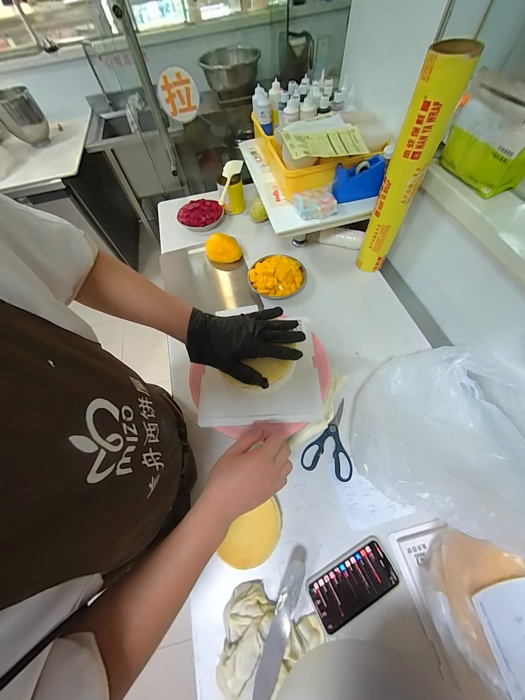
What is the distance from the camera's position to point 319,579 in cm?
44.2

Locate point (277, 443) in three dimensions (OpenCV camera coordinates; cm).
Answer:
(2.2, 14.2, 35.9)

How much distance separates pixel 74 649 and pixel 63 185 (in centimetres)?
201.3

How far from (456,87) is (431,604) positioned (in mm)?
853

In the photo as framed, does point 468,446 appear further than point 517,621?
Yes

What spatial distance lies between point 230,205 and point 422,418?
3.265 feet

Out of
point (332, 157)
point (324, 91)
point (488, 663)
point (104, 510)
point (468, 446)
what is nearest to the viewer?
point (104, 510)

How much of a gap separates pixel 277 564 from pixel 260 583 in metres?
0.043

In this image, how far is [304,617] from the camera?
0.425 m

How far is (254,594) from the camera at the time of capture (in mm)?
422

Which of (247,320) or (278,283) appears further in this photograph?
(278,283)

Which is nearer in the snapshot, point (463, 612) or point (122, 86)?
point (463, 612)

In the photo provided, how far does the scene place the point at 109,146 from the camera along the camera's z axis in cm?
151.3

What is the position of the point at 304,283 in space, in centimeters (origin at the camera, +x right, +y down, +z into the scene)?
(13.7, -21.7, 76.3)

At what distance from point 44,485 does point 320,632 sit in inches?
20.67

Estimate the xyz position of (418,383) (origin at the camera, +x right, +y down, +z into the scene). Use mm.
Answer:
(376, 81, 567)

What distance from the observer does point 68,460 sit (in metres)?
0.215

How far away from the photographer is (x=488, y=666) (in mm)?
320

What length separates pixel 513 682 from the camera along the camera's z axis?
0.309 metres

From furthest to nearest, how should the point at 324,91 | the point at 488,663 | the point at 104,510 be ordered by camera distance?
the point at 324,91, the point at 488,663, the point at 104,510

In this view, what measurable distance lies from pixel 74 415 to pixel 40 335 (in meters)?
0.084

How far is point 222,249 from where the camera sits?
83.0 centimetres

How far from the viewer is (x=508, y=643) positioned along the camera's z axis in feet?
1.078
